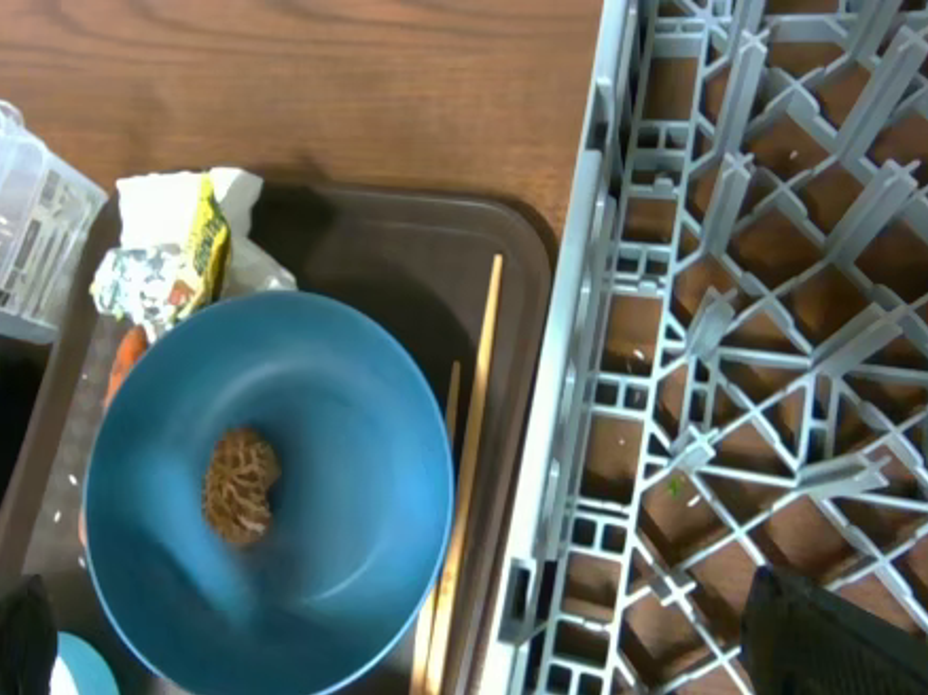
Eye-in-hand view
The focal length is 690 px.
**How much more forward travel do the fingers need to be level with the black tray seen at (388, 251) (metres)?**
0.32 m

